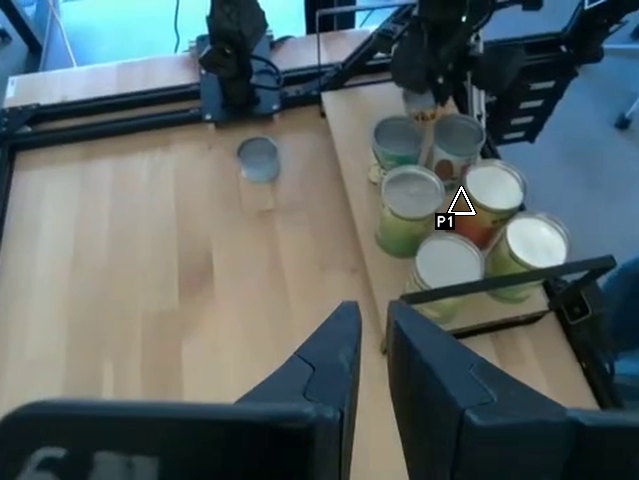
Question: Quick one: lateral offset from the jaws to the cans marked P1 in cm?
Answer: With respect to the gripper tips, the lateral displacement of the cans marked P1 is 13.6 centimeters to the right.

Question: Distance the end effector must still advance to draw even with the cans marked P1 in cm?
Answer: The fingertips would draw even with the cans marked P1 after a forward move of 38.2 centimeters.

